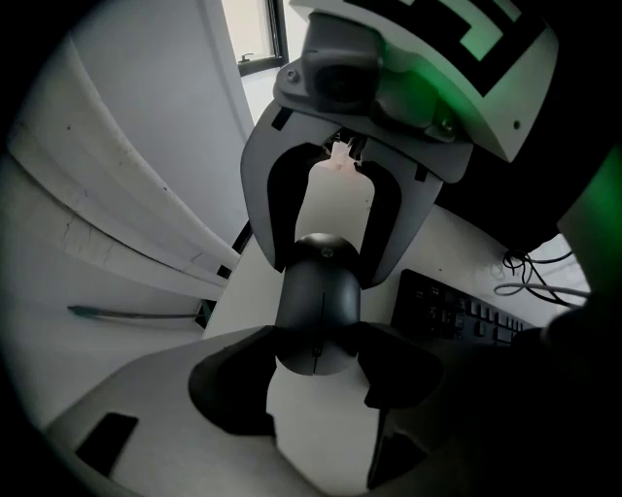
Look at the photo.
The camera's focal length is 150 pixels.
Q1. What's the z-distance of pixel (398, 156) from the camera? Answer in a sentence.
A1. In this image, the depth of pixel (398, 156) is roughly 0.070 m.

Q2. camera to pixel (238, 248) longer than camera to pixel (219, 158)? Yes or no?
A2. yes

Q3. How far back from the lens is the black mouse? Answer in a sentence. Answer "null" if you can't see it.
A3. The black mouse lies at roughly 0.073 m from the camera.

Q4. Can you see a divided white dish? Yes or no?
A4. no

